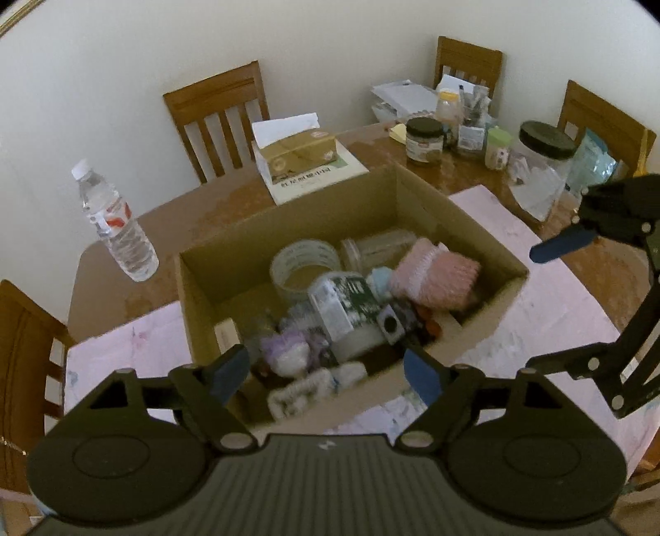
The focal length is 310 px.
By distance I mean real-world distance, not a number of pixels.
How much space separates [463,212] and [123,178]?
4.297 feet

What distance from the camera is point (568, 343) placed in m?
0.279

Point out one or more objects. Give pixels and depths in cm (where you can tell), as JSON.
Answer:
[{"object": "clear plastic water bottle", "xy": [117, 231]}, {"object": "open brown cardboard box", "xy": [416, 197], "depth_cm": 35.3}, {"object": "brown wooden table", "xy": [231, 197], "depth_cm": 55.3}, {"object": "white-and-green printed carton", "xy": [344, 307], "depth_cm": 27.7}, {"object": "yellow-brown tissue box", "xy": [296, 154], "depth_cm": 49.4}]

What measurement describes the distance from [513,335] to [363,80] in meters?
1.309

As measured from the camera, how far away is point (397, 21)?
100.1 cm

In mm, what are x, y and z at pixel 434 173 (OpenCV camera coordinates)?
(199, -190, 519)

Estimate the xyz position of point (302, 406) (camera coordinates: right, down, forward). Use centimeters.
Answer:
(-1.9, 10.5, 23.3)

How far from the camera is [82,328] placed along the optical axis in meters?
0.401

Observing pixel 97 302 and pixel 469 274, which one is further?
pixel 97 302

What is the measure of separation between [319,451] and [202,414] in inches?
1.28

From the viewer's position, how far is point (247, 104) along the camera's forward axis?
1057 mm

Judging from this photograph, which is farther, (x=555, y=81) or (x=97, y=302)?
(x=555, y=81)

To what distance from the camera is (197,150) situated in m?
1.101

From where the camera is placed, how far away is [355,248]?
13.76 inches

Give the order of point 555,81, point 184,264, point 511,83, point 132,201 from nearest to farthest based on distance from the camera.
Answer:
point 184,264, point 555,81, point 511,83, point 132,201

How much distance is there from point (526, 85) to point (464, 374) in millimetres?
1324

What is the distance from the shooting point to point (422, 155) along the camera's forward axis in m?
0.516

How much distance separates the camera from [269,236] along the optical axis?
353 millimetres
